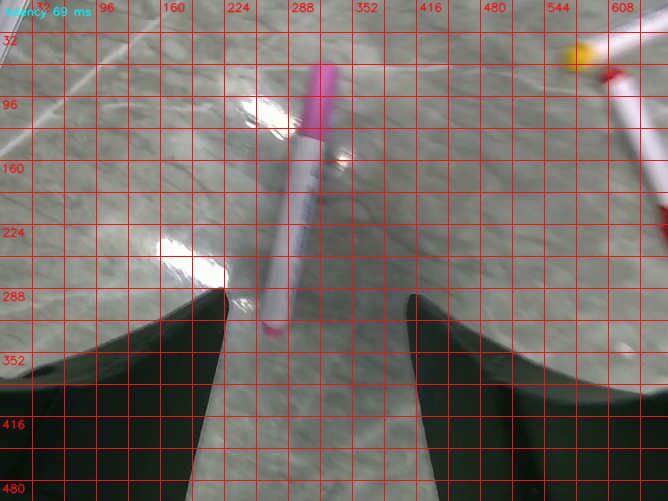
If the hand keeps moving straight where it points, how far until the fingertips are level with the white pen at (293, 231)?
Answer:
about 0.041m
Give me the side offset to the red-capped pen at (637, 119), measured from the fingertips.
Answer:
right 0.145m
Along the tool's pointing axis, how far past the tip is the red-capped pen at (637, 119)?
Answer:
about 0.086m
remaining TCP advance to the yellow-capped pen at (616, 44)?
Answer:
about 0.101m
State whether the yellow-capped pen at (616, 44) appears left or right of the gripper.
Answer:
right
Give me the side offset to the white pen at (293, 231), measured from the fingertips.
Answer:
left 0.012m
